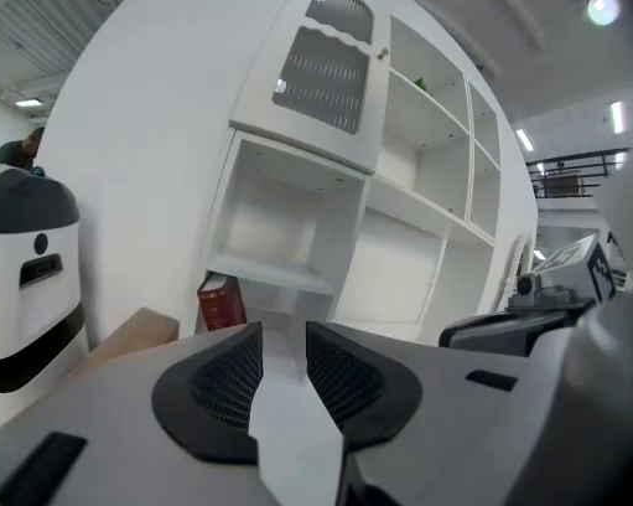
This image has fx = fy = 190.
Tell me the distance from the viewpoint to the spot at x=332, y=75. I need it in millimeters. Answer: 298
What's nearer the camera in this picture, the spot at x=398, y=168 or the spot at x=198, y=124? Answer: spot at x=198, y=124
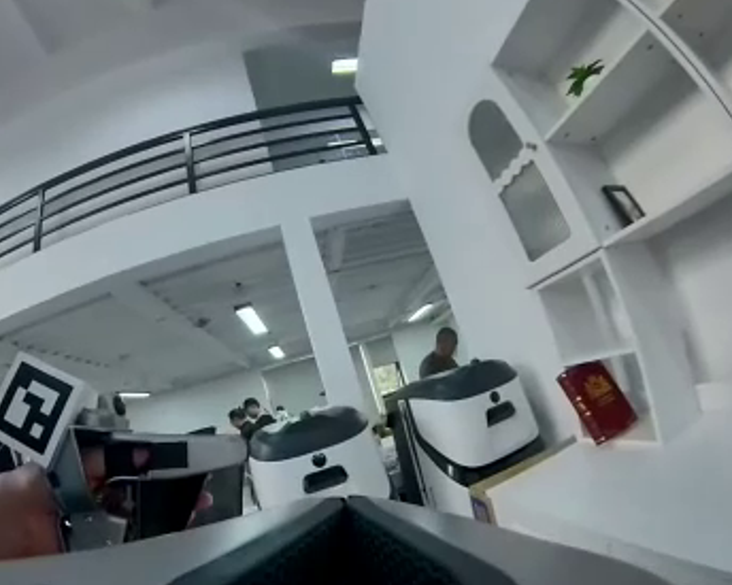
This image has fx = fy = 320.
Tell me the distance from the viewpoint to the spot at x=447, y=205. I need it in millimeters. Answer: 1909
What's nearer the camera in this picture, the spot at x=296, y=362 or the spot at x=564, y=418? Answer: spot at x=564, y=418
